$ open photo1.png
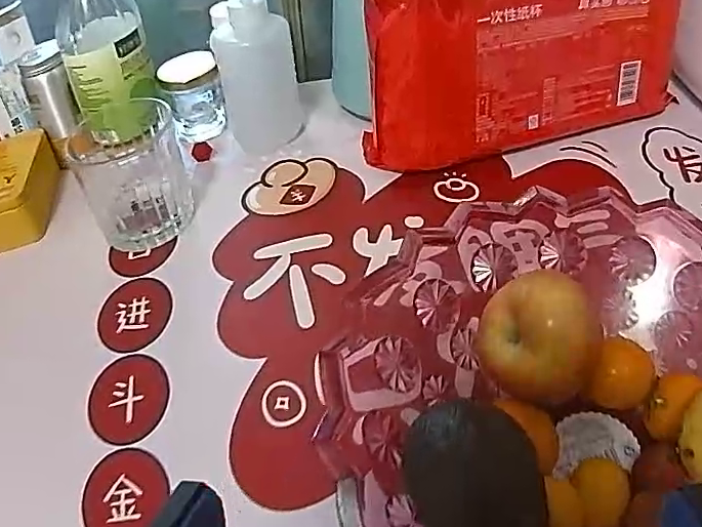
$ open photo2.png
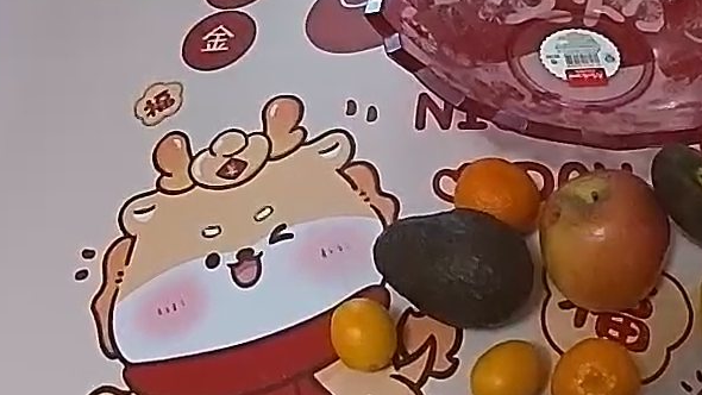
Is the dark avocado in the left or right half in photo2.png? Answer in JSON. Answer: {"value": "right"}
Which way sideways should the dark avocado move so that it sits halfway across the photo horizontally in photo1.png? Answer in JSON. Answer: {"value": "left"}
